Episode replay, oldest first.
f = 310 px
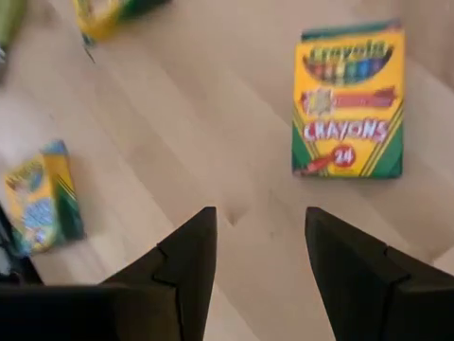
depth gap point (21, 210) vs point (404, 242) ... 5 inches.
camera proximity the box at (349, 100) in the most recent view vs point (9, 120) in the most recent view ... The box at (349, 100) in the most recent view.
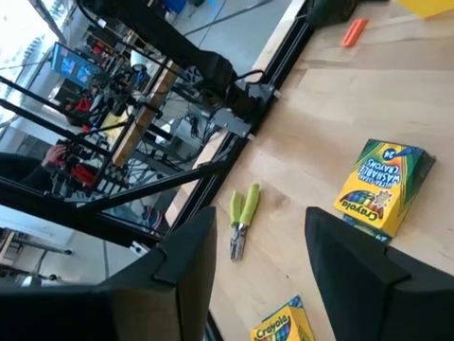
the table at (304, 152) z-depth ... 20 inches.
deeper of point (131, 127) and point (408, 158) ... Point (131, 127).
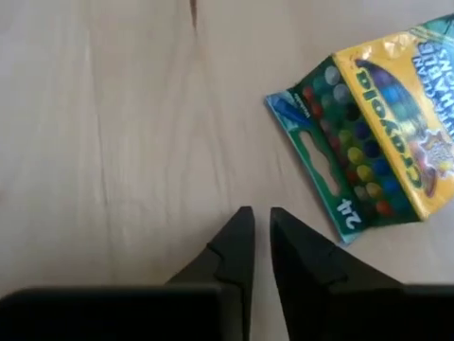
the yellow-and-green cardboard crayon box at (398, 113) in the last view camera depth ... 5 inches.
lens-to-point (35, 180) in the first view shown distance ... 13 inches.
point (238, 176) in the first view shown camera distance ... 11 inches.
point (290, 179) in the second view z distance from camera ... 20 inches.
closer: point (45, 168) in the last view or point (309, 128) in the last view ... Point (45, 168) in the last view.
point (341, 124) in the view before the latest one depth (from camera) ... 18 inches.
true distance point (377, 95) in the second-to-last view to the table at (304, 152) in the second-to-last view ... 6 inches.
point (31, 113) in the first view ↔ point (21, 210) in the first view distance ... 5 inches.
